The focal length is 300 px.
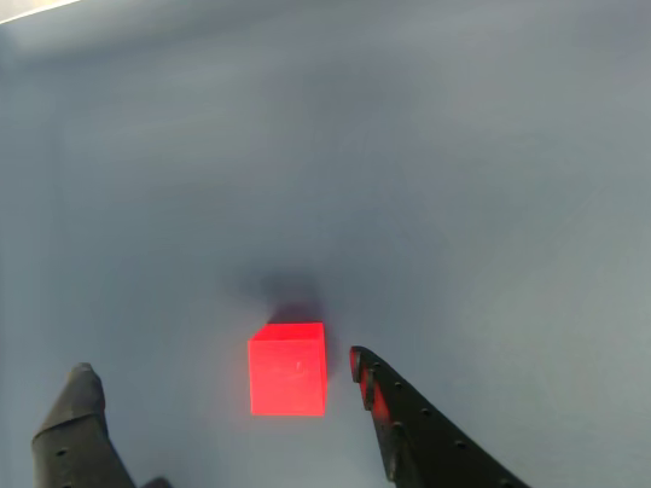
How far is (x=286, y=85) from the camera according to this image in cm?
15.9

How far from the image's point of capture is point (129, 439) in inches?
6.41

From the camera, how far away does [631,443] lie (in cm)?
15.5

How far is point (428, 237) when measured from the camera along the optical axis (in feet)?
0.518

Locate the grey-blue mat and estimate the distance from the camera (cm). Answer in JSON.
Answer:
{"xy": [424, 152], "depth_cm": 15.8}

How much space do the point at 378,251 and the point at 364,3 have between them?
0.132 metres

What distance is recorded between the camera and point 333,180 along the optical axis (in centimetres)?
16.0

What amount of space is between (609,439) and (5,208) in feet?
1.154

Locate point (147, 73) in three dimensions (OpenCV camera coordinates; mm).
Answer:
(-103, -99, 160)

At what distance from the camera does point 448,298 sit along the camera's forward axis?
6.21 inches

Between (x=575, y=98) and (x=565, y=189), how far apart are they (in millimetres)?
45

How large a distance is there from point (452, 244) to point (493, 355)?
0.189 feet

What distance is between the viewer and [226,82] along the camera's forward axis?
0.160 m

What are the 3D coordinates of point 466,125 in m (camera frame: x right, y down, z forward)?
(0.071, -0.060, 0.157)

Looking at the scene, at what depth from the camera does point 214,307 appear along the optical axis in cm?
16.2
